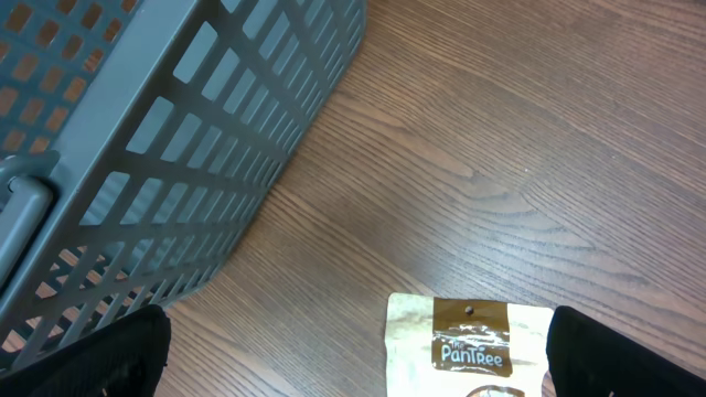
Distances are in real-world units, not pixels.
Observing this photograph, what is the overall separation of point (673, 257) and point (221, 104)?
0.41m

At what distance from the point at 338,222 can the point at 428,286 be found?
112 mm

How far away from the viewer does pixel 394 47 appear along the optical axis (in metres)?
0.39

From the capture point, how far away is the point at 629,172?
0.35 meters

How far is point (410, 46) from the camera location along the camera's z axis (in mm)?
383

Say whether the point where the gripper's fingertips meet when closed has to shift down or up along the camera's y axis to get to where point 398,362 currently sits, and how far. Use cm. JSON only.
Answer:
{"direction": "down", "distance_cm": 12.2}

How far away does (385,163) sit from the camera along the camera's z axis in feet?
1.23

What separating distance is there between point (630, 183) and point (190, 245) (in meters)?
0.40

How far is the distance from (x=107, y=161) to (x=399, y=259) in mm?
279

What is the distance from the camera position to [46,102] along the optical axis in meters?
0.31

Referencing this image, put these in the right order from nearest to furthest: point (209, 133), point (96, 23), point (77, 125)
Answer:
point (77, 125), point (209, 133), point (96, 23)

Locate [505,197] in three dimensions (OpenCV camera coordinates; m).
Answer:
(0.151, -0.002, 0.357)

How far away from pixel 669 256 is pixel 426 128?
260 mm

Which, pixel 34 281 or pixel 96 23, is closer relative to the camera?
pixel 34 281

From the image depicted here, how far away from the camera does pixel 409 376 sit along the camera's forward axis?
1.104ft

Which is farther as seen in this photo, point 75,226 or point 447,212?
point 447,212

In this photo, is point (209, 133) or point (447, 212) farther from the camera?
point (447, 212)

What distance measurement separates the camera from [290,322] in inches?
14.65

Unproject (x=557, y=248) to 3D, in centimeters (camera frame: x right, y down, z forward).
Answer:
(19.8, 4.8, 34.7)

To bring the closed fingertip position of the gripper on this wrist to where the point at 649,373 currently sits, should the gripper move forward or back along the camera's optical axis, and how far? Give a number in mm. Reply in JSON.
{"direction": "back", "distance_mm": 39}

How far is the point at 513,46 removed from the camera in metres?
0.37

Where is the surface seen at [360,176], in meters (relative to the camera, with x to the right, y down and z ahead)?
(0.006, -0.024, 0.376)

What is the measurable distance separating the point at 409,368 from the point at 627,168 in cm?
28.7

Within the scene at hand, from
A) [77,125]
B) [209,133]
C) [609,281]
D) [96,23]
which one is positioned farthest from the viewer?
[609,281]

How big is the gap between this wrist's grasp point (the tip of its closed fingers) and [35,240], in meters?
0.12

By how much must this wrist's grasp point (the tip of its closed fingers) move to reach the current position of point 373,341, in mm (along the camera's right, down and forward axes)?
(20, 109, 265)

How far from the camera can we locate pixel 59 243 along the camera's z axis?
135mm
